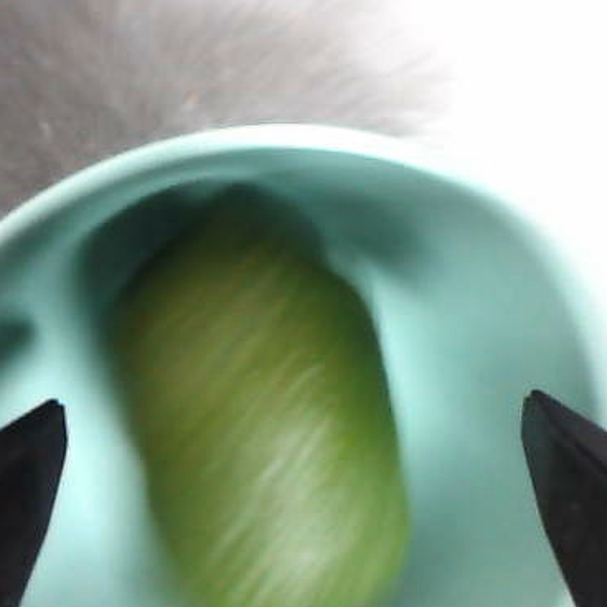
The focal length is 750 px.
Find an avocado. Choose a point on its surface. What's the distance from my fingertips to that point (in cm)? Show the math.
Where the fingertips would meet: pixel (303, 416), depth ≈ 12.3 cm
Avocado: pixel (261, 424), depth ≈ 12.1 cm
Forward = object depth − fingertip depth = 12.1 − 12.3 = -0.2 cm
Right of the fingertips ≈ -0.7 cm
Down from the fingertips ≈ 0.1 cm
Total distance = √(forward² + right² + down²) = √((-0.2)² + (-0.7)² + 0.1²) = 0.7 cm
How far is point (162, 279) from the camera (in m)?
0.13
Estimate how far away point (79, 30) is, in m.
0.15
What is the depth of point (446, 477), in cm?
18.1
